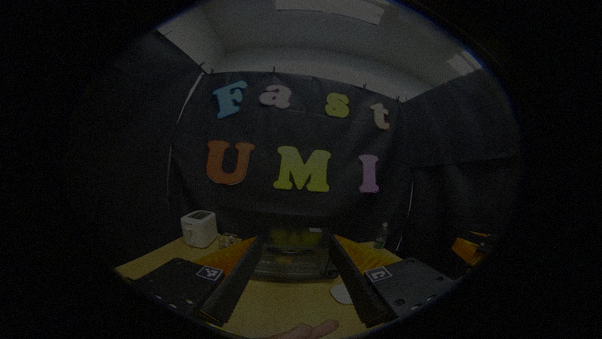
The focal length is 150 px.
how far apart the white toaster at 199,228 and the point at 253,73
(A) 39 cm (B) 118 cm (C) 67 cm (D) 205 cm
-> B
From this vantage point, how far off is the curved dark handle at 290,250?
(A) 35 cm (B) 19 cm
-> A
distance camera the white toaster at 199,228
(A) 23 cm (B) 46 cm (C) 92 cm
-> B
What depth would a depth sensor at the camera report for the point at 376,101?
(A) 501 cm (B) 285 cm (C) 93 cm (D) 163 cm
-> C
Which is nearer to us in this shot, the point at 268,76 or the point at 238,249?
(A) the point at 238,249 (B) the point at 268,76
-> A
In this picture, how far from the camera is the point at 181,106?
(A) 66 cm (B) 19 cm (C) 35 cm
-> A
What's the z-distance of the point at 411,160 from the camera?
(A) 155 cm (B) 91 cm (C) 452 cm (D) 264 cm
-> B
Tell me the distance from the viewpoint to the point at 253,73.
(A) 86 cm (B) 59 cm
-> A
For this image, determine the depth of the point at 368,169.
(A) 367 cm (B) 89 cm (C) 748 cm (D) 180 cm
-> B
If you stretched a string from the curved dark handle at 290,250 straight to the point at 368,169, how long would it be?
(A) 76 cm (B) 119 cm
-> A
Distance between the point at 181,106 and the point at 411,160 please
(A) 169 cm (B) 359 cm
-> A
